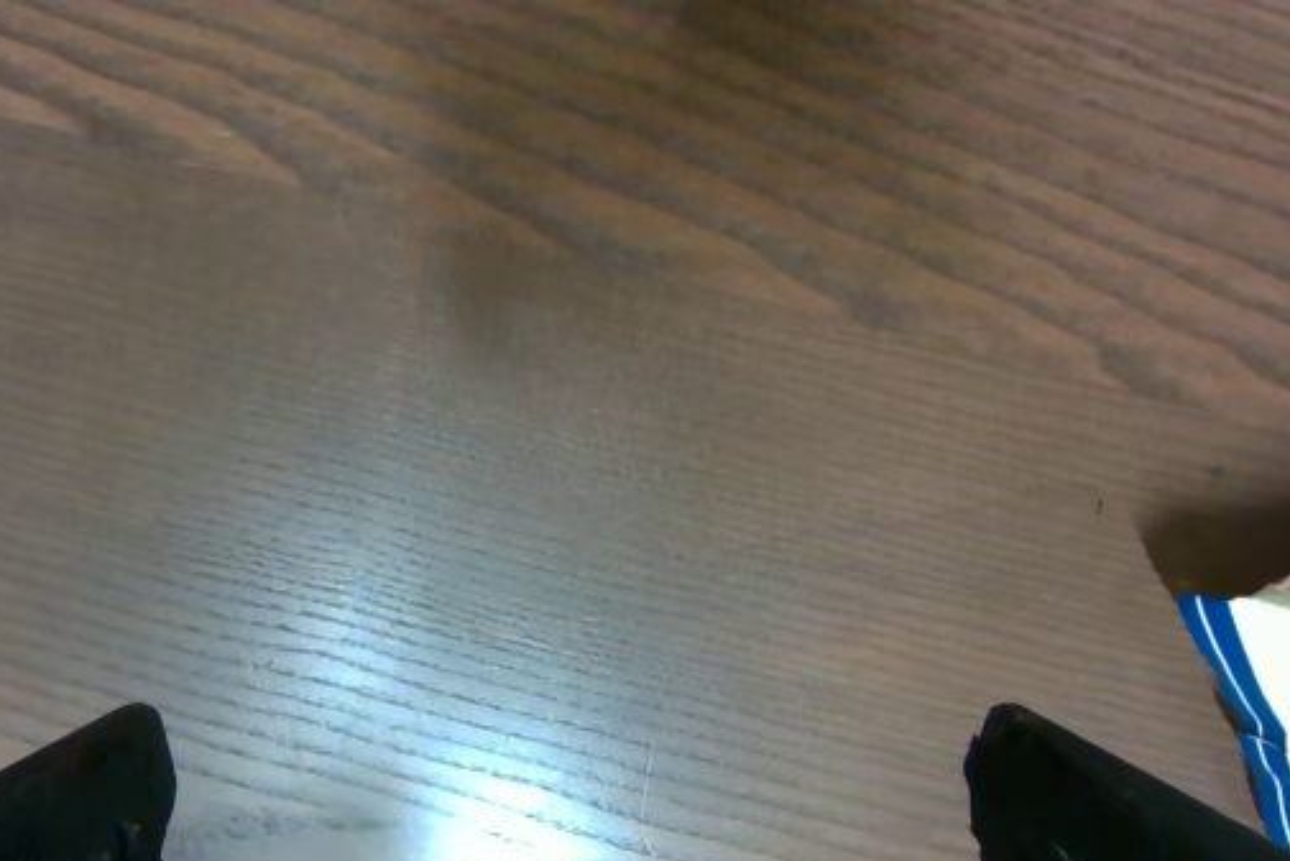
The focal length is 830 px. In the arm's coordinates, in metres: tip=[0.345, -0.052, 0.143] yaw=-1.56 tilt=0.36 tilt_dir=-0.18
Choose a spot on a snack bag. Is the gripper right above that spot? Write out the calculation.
Snack bag: at (1286, 640)
Going straight down, the gripper lands at: (523, 522)
Error right in the image ≈ 0.243 m
Error up in the image ≈ -0.038 m
Image right, in the arm's axes = (cos(yaw), sin(yaw)) = (cos(-1.56), sin(-1.56)) = (0.011, -1.000)
Image up, in the arm's axes = (-sin(yaw), cos(yaw)) = (1.000, 0.011)
Move = error right * image right + error up * image up = 0.243 * (0.011, -1.000) + (-0.038) * (1.000, 0.011) = (-0.035, -0.243) m
Target = tip + move = (0.345, -0.052) + (-0.035, -0.243) = (0.310, -0.295) m
Length of the move = sqrt((-0.035)^2 + (-0.243)^2) = 0.246 m
Lined up (within 0.02 m)? 0.246 >= 0.02, so no
